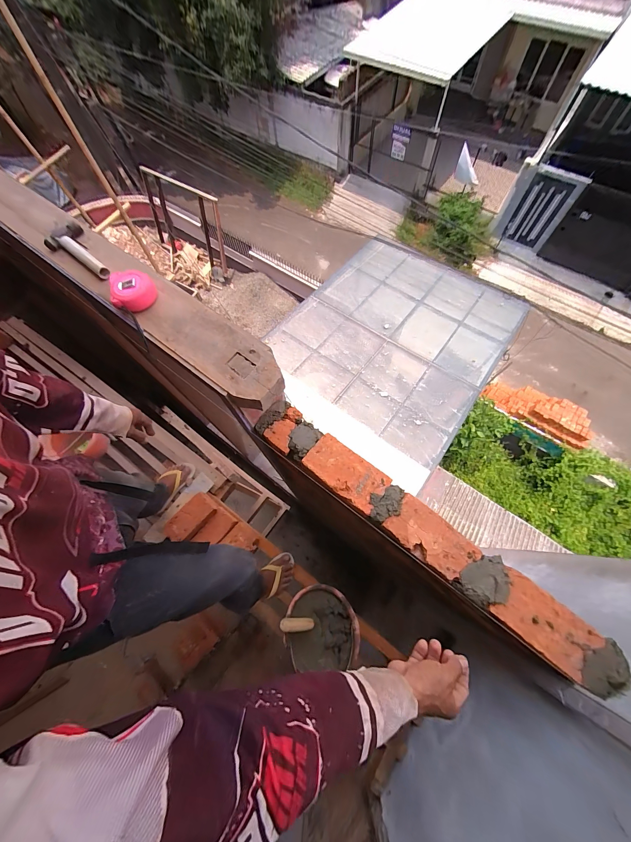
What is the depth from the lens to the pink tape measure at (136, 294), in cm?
61.1
